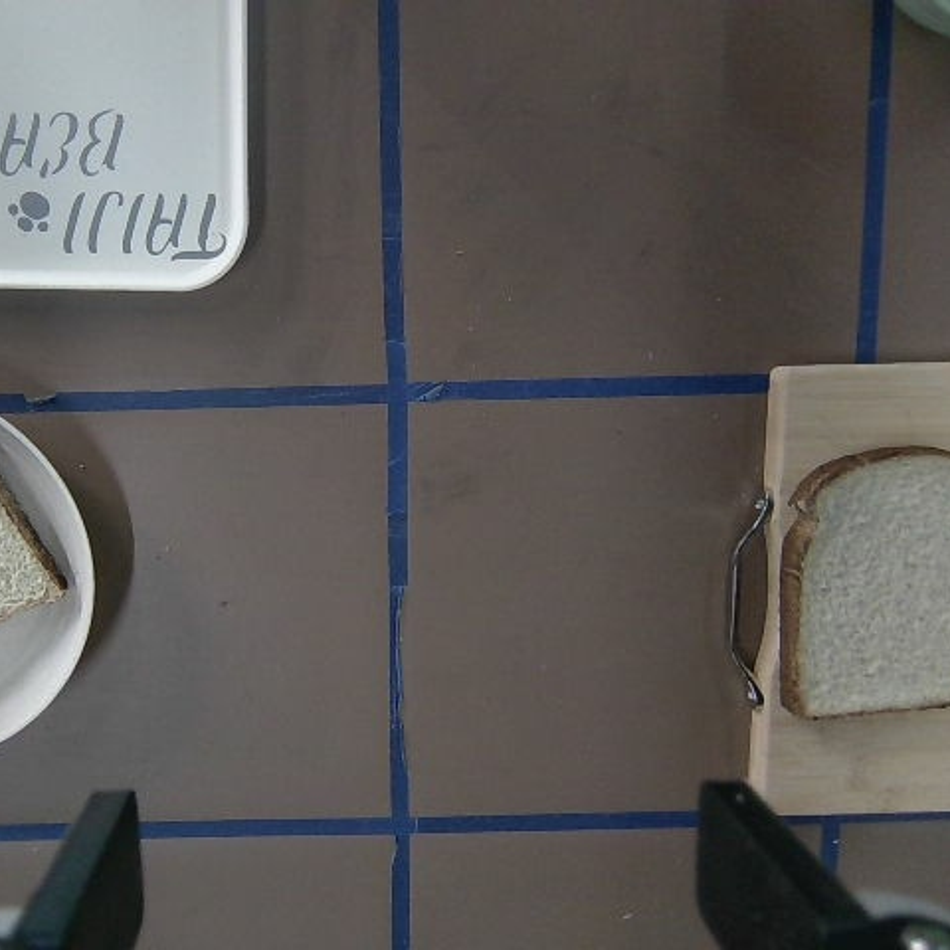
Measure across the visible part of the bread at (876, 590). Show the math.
Actual span: about 13.4 cm
Endpoints: (876, 450), (876, 711)
Span in the image = 711 - 450 = 261 px
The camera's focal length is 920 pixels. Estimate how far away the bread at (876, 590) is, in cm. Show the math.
Distance = focal length * actual span / span in the image = 920 * 13.4 / 261 = 47.2 cm
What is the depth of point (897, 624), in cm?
46.0
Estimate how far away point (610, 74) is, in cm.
44.1
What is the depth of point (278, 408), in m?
0.47
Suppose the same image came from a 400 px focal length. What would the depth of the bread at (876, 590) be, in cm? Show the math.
Distance = focal length * actual span / span in the image = 400 * 13.4 / 261 = 20.5 cm
